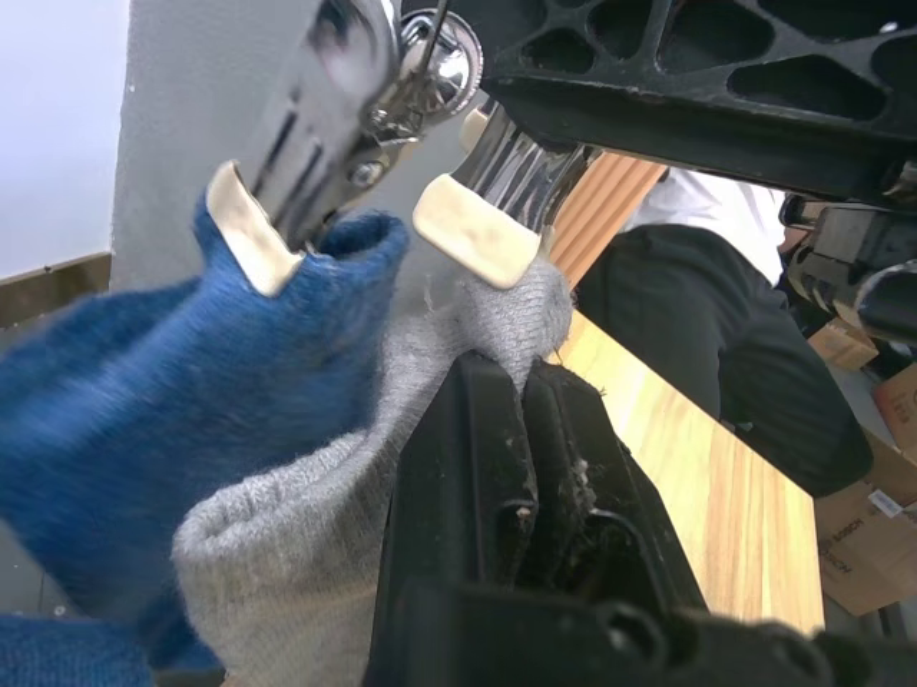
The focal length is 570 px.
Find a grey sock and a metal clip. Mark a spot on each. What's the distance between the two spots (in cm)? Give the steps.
Grey sock: at (344, 501), depth ≈ 8.4 cm
Metal clip: at (472, 199), depth ≈ 8.0 cm
Offset across the image ≈ 4.8 cm
Depth offset = 8.4 − 8.0 = 0.4 cm
Total distance = √(offset across the image² + depth offset²) = √(4.8² + 0.4²) = 4.8 cm
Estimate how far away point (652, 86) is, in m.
0.07
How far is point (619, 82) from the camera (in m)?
0.07
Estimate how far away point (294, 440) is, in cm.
10.3
